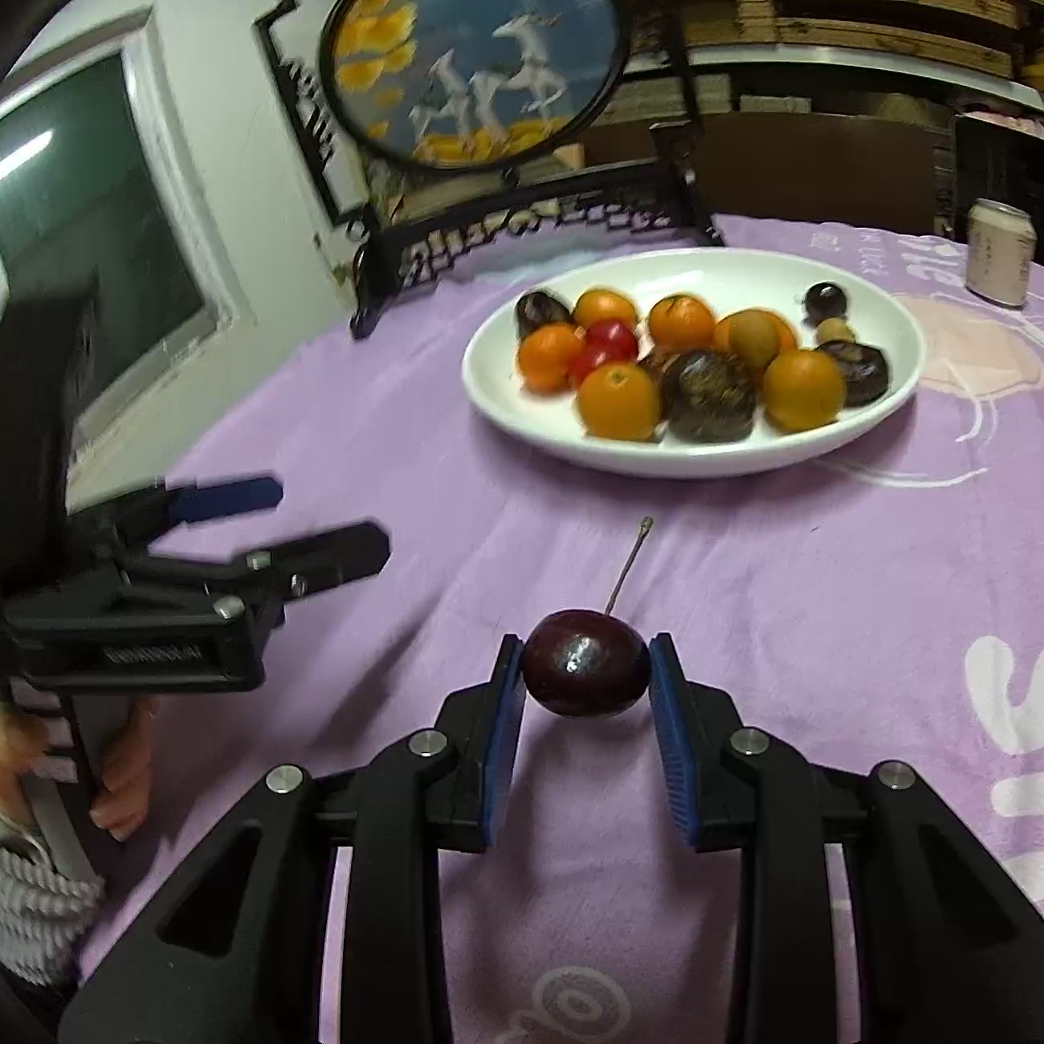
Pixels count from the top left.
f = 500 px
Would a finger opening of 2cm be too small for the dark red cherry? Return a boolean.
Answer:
True
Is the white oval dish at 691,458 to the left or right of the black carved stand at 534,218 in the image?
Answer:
right
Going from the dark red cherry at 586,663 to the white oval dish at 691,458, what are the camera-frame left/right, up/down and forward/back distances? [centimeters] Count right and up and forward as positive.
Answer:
+3.6, +5.4, +6.0
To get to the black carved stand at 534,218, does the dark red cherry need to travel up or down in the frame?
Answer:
up
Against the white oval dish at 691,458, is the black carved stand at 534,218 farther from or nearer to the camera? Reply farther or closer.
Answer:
farther
